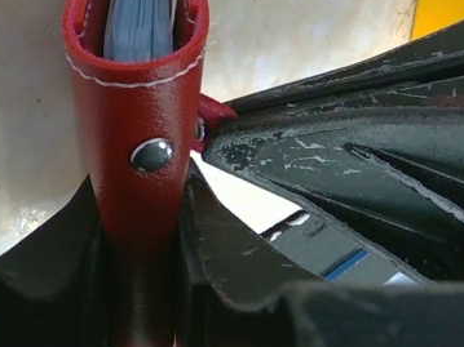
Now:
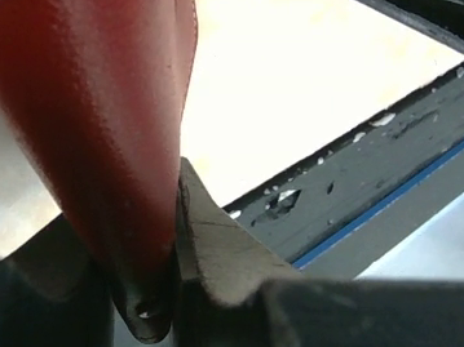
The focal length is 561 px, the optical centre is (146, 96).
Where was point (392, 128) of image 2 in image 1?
[306, 224]
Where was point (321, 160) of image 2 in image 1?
hidden
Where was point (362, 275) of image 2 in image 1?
on the gripper
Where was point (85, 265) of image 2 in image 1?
on the gripper
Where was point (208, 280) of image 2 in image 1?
on the gripper
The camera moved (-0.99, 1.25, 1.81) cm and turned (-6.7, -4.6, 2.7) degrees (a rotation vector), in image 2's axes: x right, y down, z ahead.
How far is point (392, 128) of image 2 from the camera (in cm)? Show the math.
Match in image 1: (306, 224)
Lens distortion: small
With the camera's turn undone = (306, 224) rotated by (6.7, 4.6, -2.7) degrees = (357, 150)
Parallax in x = 357 - 392 = -35 px
Pixels from centre = 357 - 146 = 211 px
Depth = (focal length * move right - pixels from centre * move ahead) / parallax = (561 * (-0.99) - 211 * 1.81) / (-35) = (-555.39 - 381.91) / (-35) = -937.3 / (-35) = 26.8 cm
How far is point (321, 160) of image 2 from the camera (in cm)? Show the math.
Match in image 1: hidden, so can't triangulate
Estimated depth ≈ 23.6 cm
